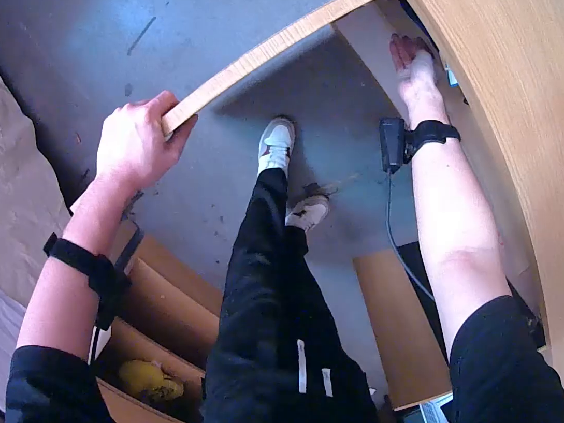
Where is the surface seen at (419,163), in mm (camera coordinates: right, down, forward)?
(167, -57, 359)

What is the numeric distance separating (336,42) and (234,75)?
0.743 metres

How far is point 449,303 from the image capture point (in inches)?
10.27

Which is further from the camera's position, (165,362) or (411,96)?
(165,362)

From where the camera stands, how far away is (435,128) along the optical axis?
35.3cm

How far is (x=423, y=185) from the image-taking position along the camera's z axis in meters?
0.342

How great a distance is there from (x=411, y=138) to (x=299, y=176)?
2.360 feet

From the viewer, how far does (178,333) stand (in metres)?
1.029

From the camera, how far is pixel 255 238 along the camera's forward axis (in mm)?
829

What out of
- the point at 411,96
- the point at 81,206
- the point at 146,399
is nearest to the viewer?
the point at 81,206

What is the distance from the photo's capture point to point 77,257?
0.829ft

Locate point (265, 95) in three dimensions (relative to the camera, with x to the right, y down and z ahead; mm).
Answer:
(-56, -377, 994)

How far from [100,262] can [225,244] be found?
1.009 m

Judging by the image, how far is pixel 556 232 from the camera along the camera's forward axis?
346 millimetres

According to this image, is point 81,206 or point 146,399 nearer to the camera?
point 81,206

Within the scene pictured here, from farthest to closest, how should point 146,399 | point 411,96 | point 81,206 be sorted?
point 146,399
point 411,96
point 81,206

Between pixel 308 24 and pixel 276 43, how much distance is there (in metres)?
0.035

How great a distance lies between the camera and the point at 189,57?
987mm

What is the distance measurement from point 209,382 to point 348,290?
902 mm

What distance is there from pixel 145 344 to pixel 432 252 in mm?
1011

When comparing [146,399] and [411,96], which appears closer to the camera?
[411,96]

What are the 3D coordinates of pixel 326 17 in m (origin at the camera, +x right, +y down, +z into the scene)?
(0.040, -0.183, 0.258)

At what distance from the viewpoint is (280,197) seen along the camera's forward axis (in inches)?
36.89
